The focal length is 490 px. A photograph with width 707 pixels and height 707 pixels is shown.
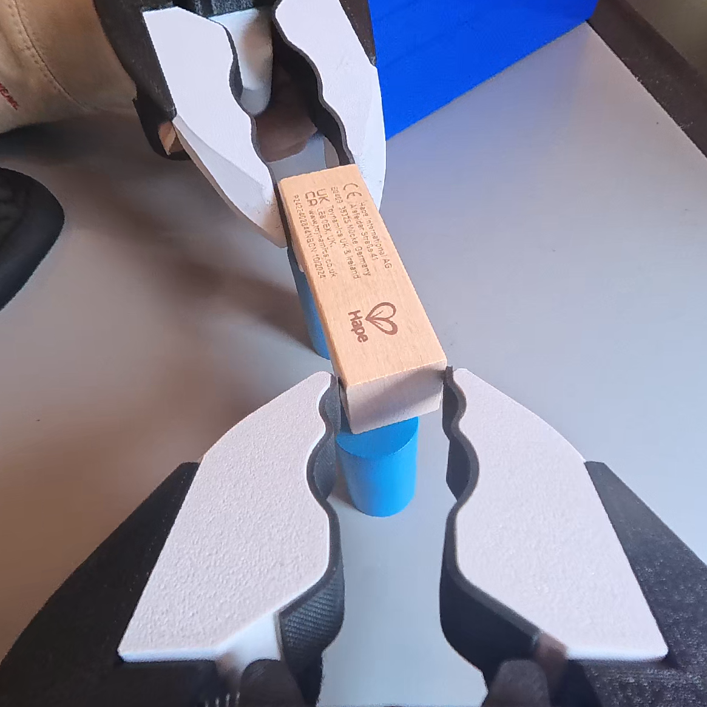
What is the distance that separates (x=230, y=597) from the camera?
0.067 meters

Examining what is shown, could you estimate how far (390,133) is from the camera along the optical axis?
0.345 meters

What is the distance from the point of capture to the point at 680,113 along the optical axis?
0.347 metres

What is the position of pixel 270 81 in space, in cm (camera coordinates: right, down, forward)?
(-3.5, -11.8, 23.9)

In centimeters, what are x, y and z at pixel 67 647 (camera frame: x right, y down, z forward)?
(-3.6, 3.8, 6.2)

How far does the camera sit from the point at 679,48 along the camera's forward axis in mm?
398

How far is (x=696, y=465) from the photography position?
0.645ft

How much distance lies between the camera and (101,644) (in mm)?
62

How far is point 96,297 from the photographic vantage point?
11.25 inches

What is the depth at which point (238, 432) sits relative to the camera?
4.08 inches

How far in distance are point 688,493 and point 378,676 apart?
147 mm

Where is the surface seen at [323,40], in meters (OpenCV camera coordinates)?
(-0.010, -0.116, 0.203)

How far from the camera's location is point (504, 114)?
36.1 centimetres
